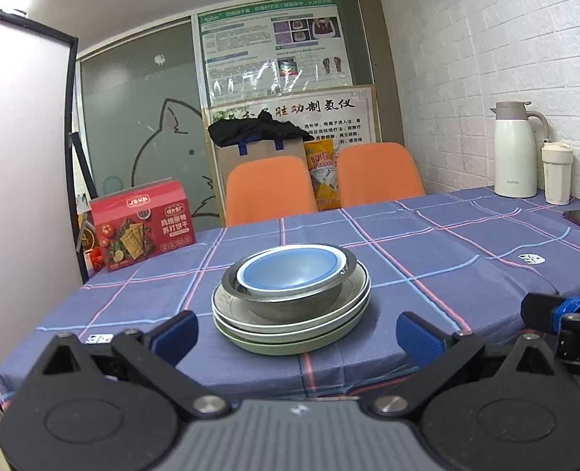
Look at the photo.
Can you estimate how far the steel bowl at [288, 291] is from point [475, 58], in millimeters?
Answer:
1048 millimeters
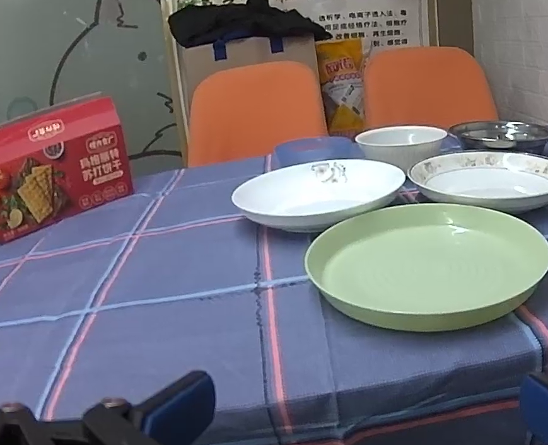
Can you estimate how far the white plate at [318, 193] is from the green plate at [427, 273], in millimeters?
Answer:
220 millimeters
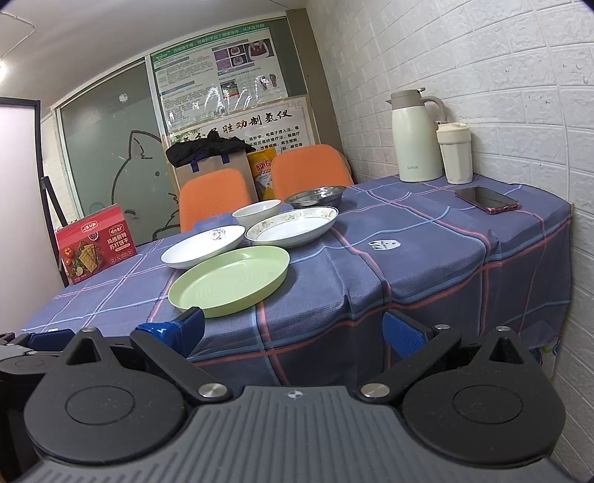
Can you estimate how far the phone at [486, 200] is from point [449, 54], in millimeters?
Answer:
405 millimeters
